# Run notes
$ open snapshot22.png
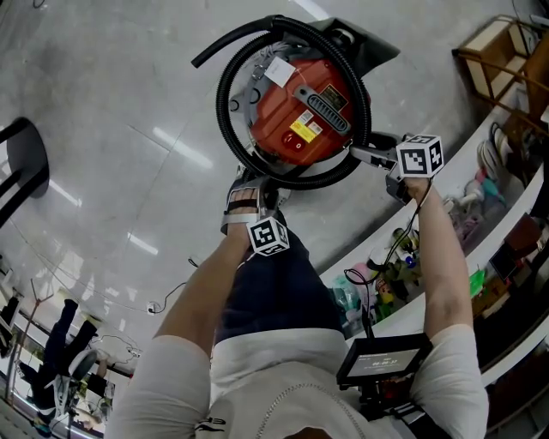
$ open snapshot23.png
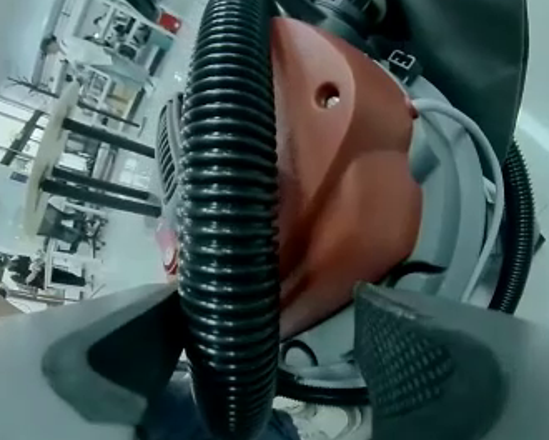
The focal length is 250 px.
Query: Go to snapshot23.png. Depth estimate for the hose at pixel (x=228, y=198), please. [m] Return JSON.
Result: {"result_m": 0.092}
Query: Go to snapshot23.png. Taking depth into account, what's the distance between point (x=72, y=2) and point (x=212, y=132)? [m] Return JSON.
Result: {"result_m": 4.498}
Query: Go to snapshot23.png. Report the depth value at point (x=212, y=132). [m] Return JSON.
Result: {"result_m": 0.091}
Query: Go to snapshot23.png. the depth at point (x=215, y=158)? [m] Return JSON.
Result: {"result_m": 0.091}
